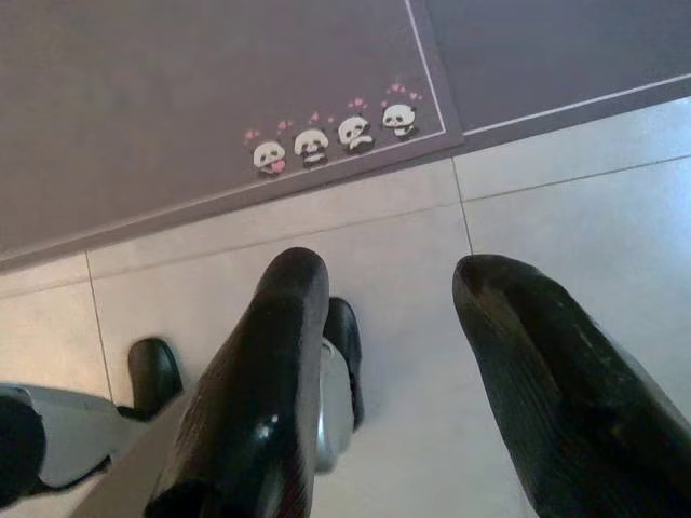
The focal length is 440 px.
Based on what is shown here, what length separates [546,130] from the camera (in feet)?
1.972

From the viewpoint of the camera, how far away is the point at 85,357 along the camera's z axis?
2.173ft

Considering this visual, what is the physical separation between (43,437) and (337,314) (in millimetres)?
349

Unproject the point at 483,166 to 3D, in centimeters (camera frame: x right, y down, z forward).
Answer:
(19.2, -12.2, 60.7)

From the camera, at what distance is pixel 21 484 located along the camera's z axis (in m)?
0.348

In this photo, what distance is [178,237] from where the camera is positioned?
2.128 ft

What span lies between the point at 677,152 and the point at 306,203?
516mm

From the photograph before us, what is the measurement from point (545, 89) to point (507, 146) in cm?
9.4

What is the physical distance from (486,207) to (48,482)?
0.578 metres

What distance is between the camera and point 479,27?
60.7 centimetres

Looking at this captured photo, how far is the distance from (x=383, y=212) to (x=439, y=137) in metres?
0.130

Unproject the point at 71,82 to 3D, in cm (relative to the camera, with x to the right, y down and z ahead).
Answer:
(-42.0, -26.4, 66.5)

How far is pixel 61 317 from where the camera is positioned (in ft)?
2.195

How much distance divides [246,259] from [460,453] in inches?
16.10

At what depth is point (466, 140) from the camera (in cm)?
60.7

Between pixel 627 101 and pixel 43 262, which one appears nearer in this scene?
pixel 627 101

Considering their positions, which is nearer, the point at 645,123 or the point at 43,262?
the point at 645,123

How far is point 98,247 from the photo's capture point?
0.662 metres

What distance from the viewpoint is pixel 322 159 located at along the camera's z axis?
24.47 inches

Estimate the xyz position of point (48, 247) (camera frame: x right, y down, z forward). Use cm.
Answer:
(-46.0, -1.0, 67.0)
